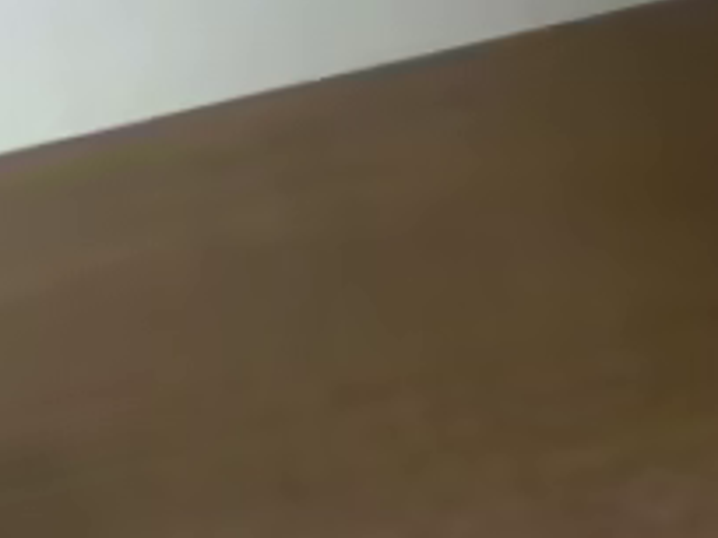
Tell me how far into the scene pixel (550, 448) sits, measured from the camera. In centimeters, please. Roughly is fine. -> 38
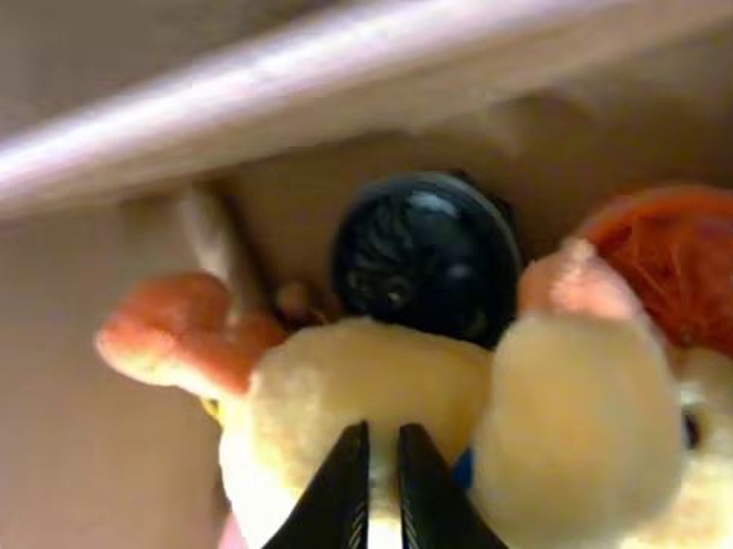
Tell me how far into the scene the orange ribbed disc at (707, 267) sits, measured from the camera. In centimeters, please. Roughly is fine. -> 10
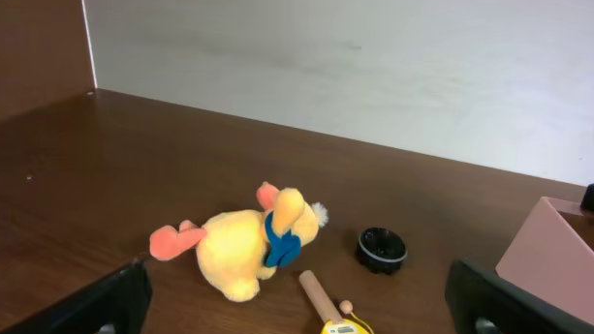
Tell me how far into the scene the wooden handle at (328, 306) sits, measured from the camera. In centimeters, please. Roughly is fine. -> 27
